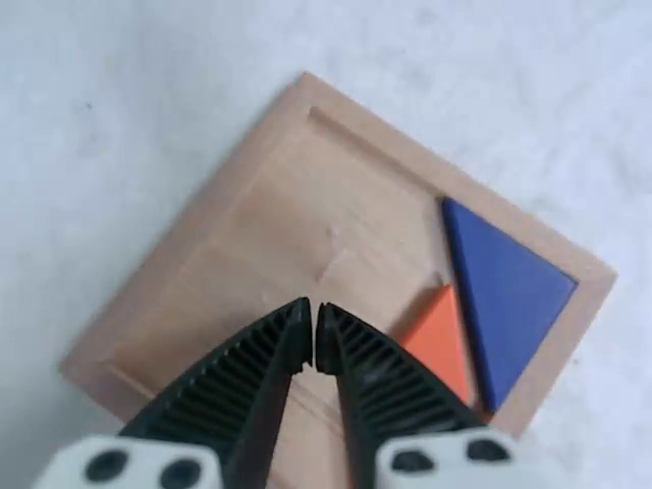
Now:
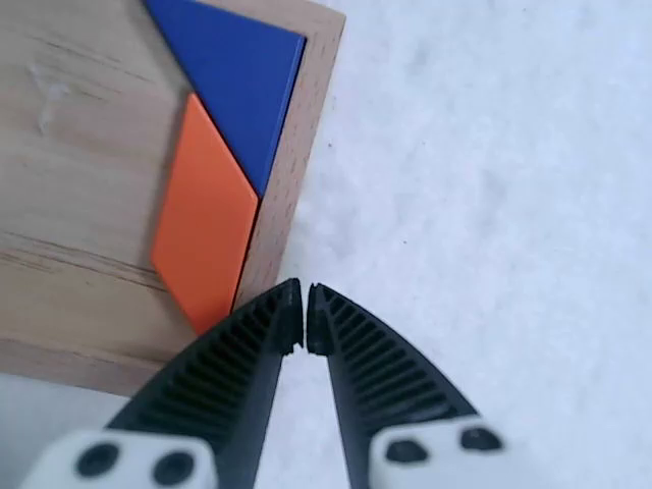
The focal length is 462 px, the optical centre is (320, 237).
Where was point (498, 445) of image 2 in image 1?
on the gripper
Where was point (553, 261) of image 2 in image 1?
out of view
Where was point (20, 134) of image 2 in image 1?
[306, 276]
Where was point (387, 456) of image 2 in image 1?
on the gripper
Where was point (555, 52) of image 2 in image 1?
out of view
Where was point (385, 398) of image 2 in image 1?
on the gripper
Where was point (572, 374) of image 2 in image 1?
out of view
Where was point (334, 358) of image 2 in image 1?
on the gripper
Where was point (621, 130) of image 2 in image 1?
out of view
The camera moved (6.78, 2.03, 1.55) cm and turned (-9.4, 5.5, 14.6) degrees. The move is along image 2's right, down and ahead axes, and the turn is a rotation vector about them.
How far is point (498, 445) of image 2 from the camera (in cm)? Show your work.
In image 1: it moves with the camera, so can't triangulate
Depth by eye ≈ 7.6 cm
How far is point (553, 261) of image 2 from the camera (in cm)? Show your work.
In image 1: out of view, so can't triangulate
Depth by eye ≈ 14.9 cm
